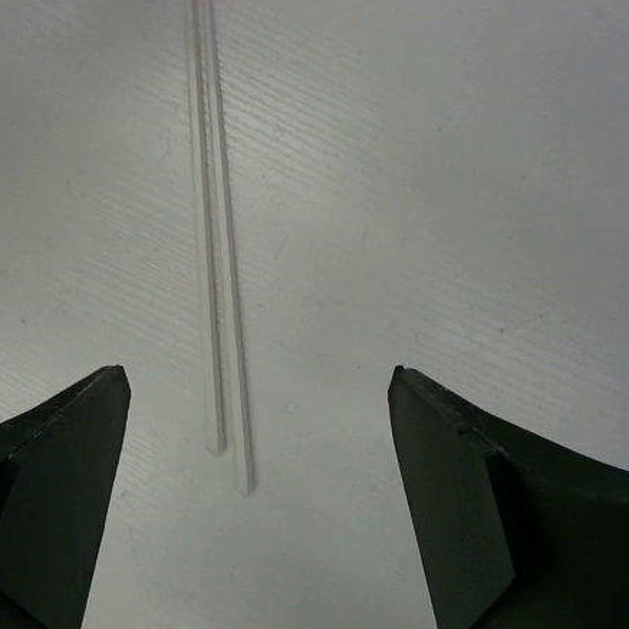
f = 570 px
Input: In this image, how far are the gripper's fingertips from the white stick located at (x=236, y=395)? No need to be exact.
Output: 0.10 metres
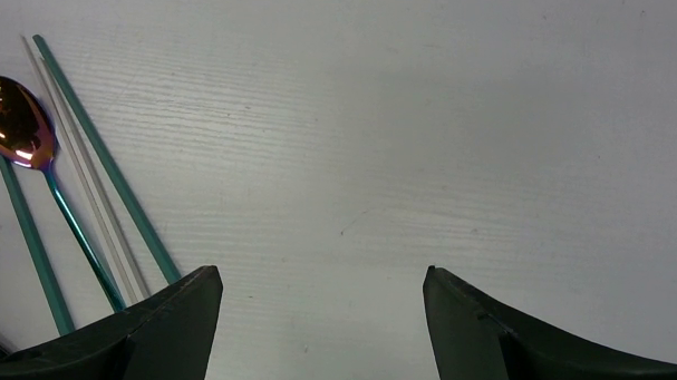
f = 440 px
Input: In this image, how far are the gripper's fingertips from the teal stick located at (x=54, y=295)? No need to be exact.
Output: 0.19 metres
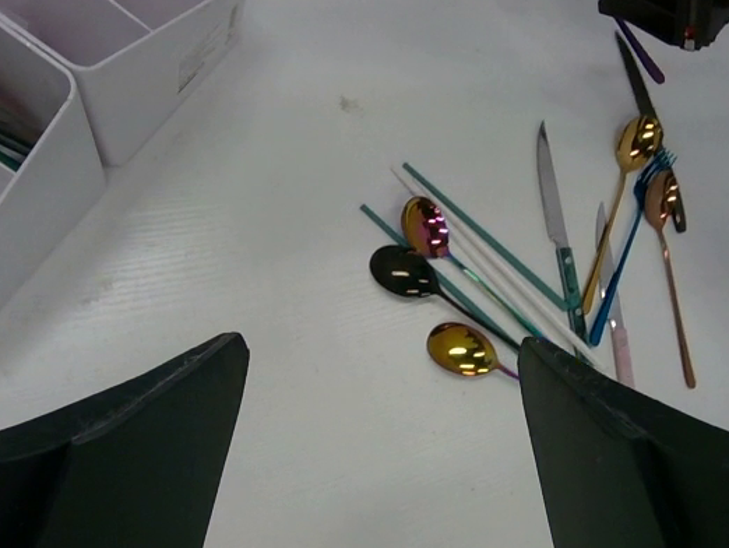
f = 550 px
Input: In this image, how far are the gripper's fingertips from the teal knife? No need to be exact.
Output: 0.37 metres
